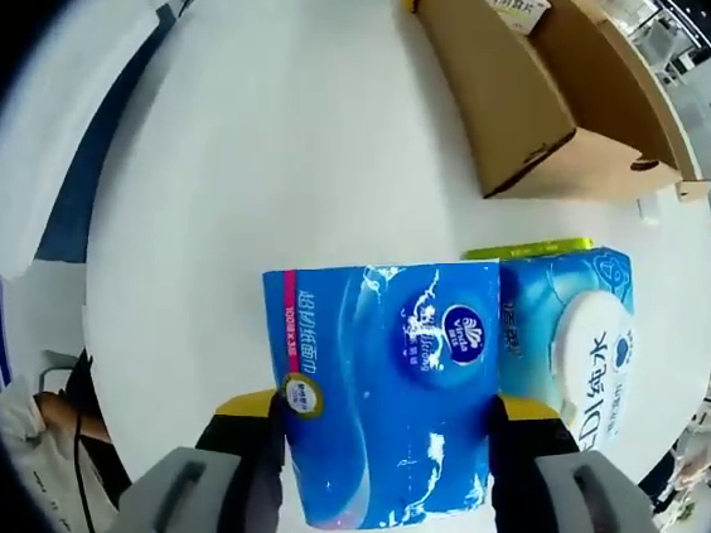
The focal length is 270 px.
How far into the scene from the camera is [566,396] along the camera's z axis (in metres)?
0.083

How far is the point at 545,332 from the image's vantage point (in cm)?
9.1

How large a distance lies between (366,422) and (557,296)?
95 mm

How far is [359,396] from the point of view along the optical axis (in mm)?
71

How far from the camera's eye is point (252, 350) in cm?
14.9

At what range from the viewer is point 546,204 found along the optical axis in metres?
0.165

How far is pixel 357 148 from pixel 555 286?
0.465 feet

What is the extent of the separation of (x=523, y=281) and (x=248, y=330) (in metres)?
0.151

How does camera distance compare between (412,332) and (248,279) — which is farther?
(248,279)

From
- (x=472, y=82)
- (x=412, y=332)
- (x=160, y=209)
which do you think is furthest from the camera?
(x=160, y=209)

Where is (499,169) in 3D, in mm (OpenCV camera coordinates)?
(82, -57, 130)

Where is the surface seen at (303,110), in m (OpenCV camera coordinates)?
(-0.039, -0.113, 0.167)

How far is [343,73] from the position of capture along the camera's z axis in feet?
0.563

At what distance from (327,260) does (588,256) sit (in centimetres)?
14.7

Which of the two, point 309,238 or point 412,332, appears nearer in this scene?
point 412,332

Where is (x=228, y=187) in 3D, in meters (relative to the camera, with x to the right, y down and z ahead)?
(-0.086, -0.054, 0.160)

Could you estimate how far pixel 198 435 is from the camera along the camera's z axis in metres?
0.142

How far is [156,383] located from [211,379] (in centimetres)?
5.6

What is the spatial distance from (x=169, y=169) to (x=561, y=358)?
0.894 feet

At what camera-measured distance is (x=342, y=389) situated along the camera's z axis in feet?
0.238

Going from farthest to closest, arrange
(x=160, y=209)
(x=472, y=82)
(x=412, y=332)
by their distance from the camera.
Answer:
(x=160, y=209) → (x=472, y=82) → (x=412, y=332)

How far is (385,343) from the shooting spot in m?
0.072
